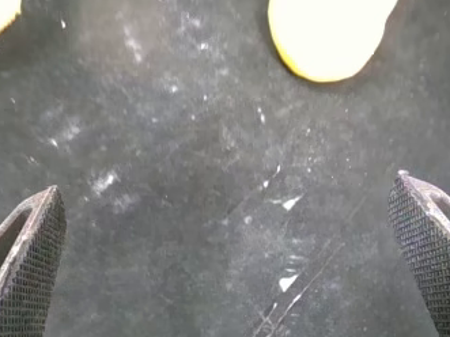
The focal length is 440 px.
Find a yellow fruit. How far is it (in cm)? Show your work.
Position in the image: (331, 2)
Edges: (269, 25), (384, 25)
Apparent size = 384 − 269 = 115 px
Physical size ≈ 6.8 cm
Depth = focal length × physical size / apparent size = 440 × 6.8 / 115 = 26.0 cm
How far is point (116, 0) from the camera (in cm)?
27.6
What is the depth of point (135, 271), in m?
0.228
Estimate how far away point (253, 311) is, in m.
0.234
